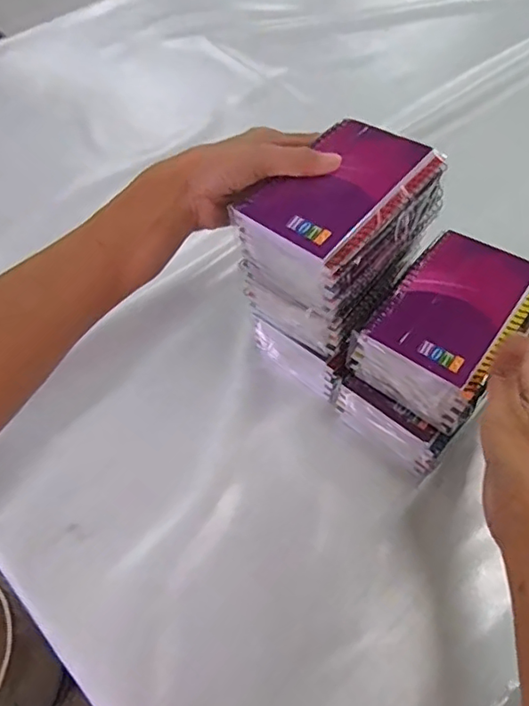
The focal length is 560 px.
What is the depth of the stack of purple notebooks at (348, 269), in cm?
45.8
